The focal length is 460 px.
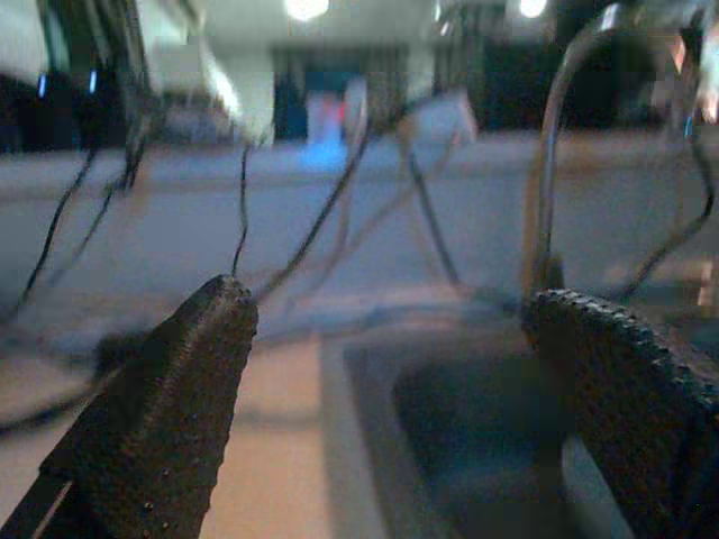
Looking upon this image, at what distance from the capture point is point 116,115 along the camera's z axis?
53.4 cm

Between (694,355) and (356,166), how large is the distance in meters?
0.486

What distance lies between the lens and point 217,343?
8.4cm

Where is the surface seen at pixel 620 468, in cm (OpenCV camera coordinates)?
(4.2, 3.2, 7.2)

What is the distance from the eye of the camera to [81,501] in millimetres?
54

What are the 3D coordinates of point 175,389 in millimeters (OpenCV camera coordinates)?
(-28, 18, 68)

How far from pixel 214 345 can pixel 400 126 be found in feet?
1.647

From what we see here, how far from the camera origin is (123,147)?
1.742 ft

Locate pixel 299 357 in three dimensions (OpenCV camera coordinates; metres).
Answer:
(-0.070, 0.101, 0.512)

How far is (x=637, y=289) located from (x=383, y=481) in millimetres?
501

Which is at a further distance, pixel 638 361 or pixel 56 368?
pixel 56 368

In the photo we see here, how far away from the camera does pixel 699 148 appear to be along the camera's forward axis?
0.578 m

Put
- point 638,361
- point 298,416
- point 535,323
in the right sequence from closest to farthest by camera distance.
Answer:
point 638,361 < point 535,323 < point 298,416

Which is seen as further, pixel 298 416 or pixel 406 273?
pixel 406 273

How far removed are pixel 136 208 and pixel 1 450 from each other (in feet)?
0.862

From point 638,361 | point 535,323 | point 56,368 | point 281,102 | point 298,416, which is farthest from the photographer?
point 281,102

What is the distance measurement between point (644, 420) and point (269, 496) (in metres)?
0.285

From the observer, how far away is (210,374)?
8.0cm

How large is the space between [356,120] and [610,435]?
52.3cm

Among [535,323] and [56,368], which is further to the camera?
[56,368]

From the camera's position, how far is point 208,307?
86 millimetres

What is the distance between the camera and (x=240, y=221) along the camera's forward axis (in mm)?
529

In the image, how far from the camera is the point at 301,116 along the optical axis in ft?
1.896
